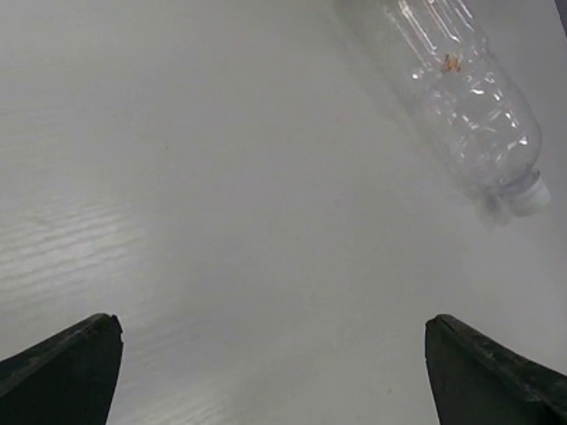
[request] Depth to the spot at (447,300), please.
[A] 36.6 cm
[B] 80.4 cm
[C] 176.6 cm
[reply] [A] 36.6 cm
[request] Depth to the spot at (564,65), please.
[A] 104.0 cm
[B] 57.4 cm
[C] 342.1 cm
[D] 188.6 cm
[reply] [B] 57.4 cm
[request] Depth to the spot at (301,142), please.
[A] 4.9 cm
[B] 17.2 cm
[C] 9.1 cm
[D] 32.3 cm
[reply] [D] 32.3 cm
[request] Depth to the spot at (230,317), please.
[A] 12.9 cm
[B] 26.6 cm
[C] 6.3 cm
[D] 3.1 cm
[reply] [B] 26.6 cm
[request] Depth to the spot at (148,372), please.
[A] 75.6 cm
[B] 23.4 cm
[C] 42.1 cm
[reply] [B] 23.4 cm
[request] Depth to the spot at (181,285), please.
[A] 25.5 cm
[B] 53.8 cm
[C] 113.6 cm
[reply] [A] 25.5 cm
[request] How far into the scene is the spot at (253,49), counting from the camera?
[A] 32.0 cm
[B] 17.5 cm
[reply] [A] 32.0 cm
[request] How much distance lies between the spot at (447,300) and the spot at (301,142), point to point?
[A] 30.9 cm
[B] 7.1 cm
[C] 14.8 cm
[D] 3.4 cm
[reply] [C] 14.8 cm
